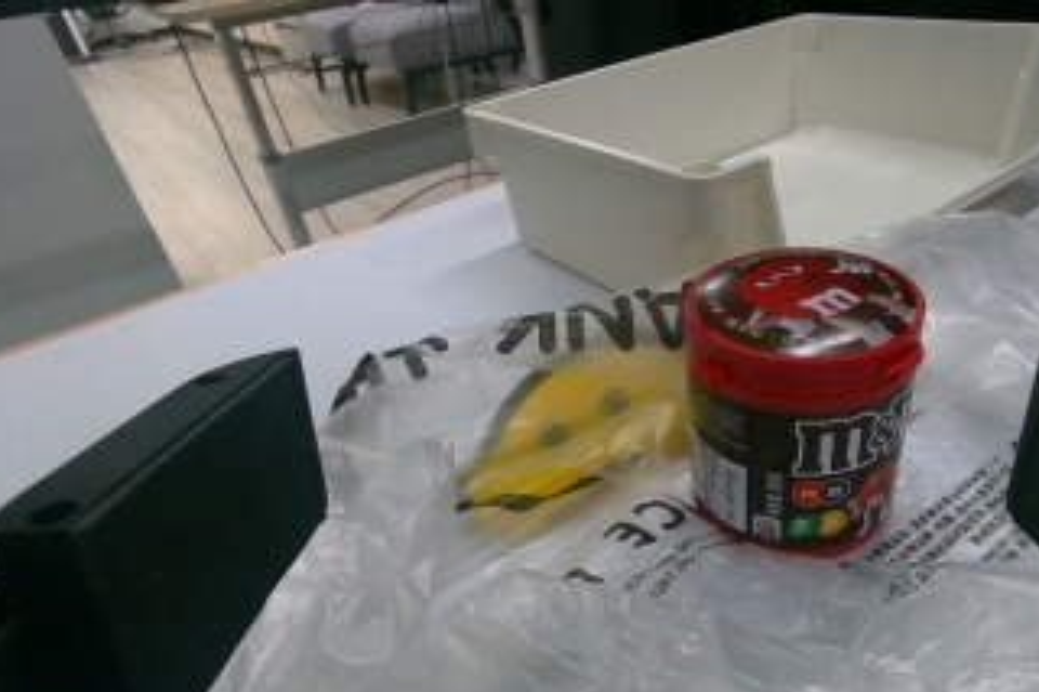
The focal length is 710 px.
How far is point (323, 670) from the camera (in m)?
0.16
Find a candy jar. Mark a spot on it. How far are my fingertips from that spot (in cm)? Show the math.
Where the fingertips would meet: at (680, 402), depth ≈ 11.2 cm
Candy jar: at (806, 397), depth ≈ 17.6 cm
Ahead = object depth − fingertip depth = 17.6 − 11.2 = 6.4 cm
Right of the fingertips ≈ 3.7 cm
Down from the fingertips ≈ 0.0 cm
Straight-line distance = √(ahead² + right² + down²) = √(6.4² + 3.7² + 0.0²) = 7.4 cm
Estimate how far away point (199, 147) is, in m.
2.81
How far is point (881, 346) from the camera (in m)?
0.17
